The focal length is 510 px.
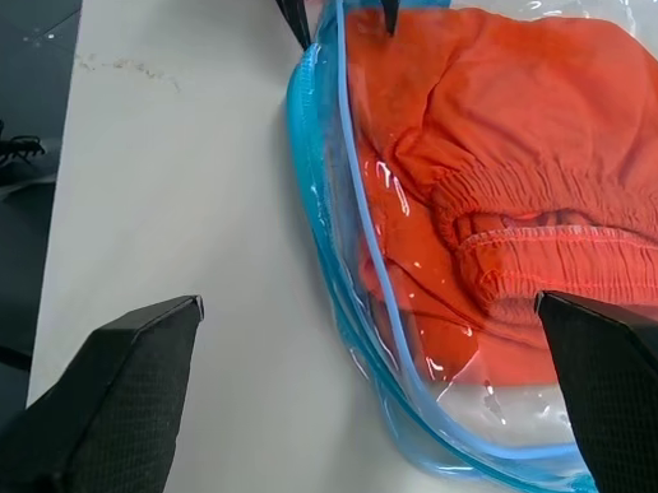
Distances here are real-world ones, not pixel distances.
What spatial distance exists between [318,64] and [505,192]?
96 millimetres

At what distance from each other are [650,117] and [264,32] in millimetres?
194

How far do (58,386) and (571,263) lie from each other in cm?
16.5

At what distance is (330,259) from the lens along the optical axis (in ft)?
0.596

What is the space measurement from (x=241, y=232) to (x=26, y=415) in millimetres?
154

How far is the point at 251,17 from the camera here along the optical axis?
0.275 m

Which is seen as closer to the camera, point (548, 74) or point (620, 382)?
point (620, 382)

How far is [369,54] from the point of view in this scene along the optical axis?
0.769 feet

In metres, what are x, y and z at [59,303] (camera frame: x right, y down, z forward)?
(-0.100, 0.022, 0.190)

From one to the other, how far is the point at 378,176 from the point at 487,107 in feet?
0.197

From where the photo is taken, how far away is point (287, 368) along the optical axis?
187 mm

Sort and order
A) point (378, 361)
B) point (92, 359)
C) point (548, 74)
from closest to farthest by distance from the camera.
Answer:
1. point (92, 359)
2. point (378, 361)
3. point (548, 74)

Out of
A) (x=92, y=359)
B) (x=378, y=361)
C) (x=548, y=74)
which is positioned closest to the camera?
(x=92, y=359)

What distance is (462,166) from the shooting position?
0.199 metres

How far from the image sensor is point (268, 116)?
9.54 inches

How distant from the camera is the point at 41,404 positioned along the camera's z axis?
6.1 cm

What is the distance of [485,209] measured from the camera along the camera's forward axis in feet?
0.607

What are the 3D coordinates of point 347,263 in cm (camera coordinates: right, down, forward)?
(0.7, 0.6, 17.9)

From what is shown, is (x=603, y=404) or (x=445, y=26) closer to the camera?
(x=603, y=404)

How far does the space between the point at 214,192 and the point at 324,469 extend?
12.2cm

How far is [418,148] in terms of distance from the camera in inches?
8.06

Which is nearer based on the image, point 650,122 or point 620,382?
point 620,382

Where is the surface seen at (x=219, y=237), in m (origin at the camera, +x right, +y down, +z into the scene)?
(-0.045, -0.004, 0.211)
